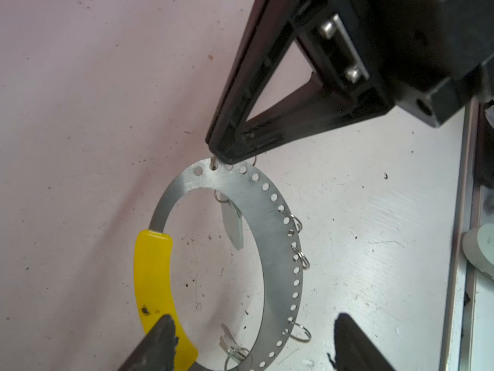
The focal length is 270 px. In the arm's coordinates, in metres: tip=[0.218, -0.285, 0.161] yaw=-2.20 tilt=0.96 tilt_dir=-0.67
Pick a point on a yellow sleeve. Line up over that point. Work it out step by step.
Yellow sleeve: at (151, 282)
Spot straight below the gripper: (242, 332)
Gap right in the picture: about -0.049 m
Gap up in the picture: about 0.021 m
Picture right, in the arm's axes = (cos(yaw), sin(yaw)) = (cos(-2.20), sin(-2.20)) = (-0.589, -0.808)
Picture up, in the arm's axes = (-sin(yaw), cos(yaw)) = (0.808, -0.589)
Move = gap right * picture right + gap up * picture up = -0.049 * (-0.589, -0.808) + 0.021 * (0.808, -0.589) = (0.046, 0.027) m
Goal = tip + move = (0.218, -0.285) + (0.046, 0.027) = (0.264, -0.258) m
Distance to move = sqrt(0.046^2 + 0.027^2) = 0.053 m
Lined up before the move (within 0.02 m)? 0.053 >= 0.02, so no
